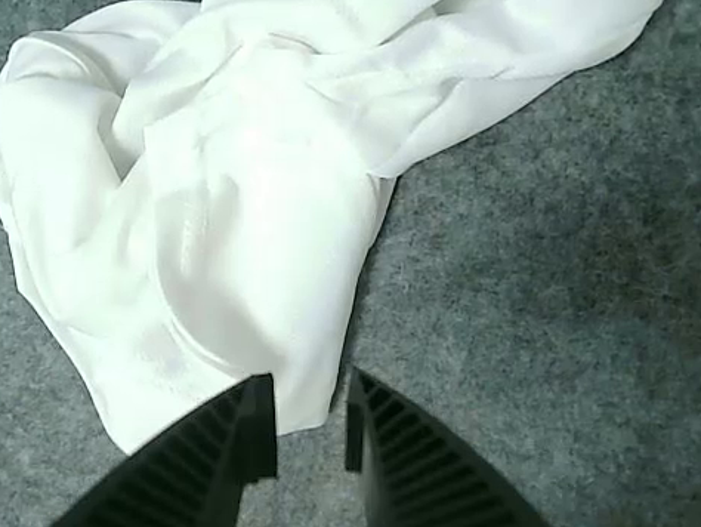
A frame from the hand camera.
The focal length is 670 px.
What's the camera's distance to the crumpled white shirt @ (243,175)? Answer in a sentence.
The camera is 21.2 centimetres from the crumpled white shirt @ (243,175).
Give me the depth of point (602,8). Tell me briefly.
20.8 centimetres, roughly.
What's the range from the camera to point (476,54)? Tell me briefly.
Maybe 20.4 centimetres.
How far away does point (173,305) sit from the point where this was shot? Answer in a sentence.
It's about 19.5 centimetres away.
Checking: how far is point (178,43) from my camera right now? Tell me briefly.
About 21.5 centimetres.
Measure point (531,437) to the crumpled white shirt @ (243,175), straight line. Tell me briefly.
Just about 13.2 centimetres.
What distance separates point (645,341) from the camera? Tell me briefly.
23.0 centimetres or so.
